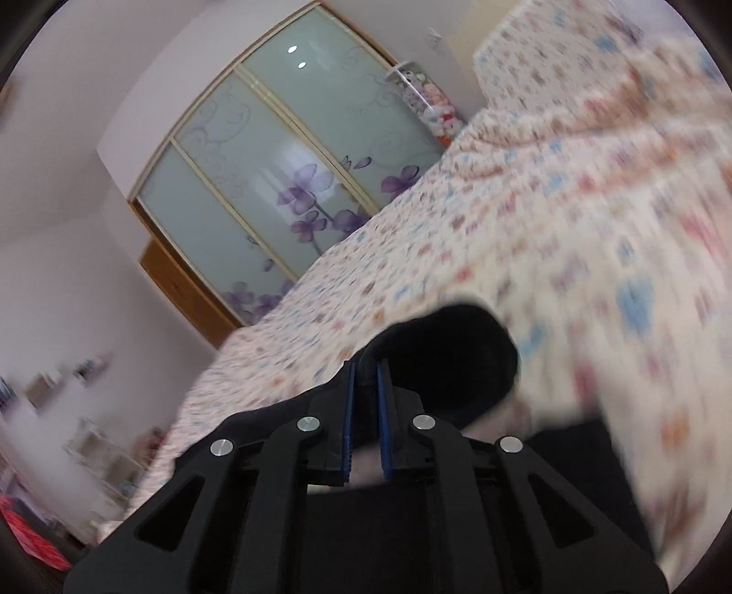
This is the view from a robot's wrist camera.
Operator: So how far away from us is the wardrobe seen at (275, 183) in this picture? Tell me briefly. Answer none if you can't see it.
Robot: The camera is 2.01 m from the wardrobe seen at (275, 183).
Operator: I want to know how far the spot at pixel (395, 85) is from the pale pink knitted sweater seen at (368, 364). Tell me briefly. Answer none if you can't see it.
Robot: none
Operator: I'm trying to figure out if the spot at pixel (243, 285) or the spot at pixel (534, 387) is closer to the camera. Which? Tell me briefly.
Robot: The spot at pixel (534, 387) is in front.
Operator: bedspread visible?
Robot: Yes
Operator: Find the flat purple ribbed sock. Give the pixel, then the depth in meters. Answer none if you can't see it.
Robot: none
